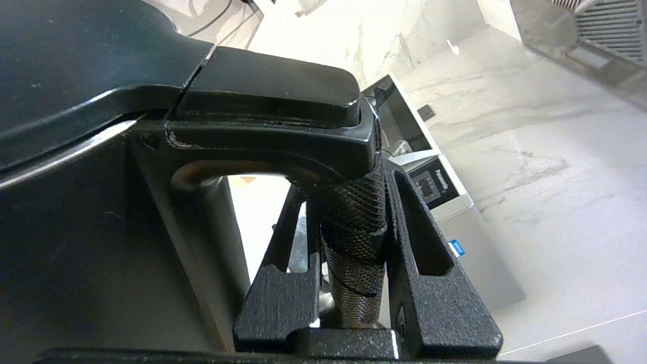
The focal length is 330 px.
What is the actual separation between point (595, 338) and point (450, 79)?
1001mm

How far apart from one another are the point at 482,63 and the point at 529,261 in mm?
843

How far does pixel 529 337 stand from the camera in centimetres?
61.6

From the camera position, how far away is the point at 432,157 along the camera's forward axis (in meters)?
0.51

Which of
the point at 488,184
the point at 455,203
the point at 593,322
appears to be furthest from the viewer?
the point at 488,184

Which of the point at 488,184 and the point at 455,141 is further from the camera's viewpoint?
the point at 455,141

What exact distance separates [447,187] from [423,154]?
0.08 m

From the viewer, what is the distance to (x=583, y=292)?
610 mm

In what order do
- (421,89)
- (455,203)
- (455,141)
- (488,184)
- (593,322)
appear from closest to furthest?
(455,203) < (593,322) < (488,184) < (455,141) < (421,89)

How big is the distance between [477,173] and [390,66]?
2.620ft

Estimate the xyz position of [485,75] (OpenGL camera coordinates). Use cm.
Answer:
(58.5, 40.5, -117.9)

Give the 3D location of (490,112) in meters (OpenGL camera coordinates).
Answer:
(0.533, 0.239, -1.043)

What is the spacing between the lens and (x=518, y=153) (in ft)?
2.88

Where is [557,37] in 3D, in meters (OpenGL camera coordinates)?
(0.685, 0.440, -0.950)

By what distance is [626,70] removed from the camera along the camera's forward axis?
757 mm

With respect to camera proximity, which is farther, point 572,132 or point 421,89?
point 421,89

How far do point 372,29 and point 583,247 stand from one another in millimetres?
1155

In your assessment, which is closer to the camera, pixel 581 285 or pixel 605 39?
pixel 581 285

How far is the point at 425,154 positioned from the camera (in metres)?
0.52

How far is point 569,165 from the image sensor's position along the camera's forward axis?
0.78 metres

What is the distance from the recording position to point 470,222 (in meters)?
0.48

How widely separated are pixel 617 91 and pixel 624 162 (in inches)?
8.74

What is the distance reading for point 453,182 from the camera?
1.519 feet
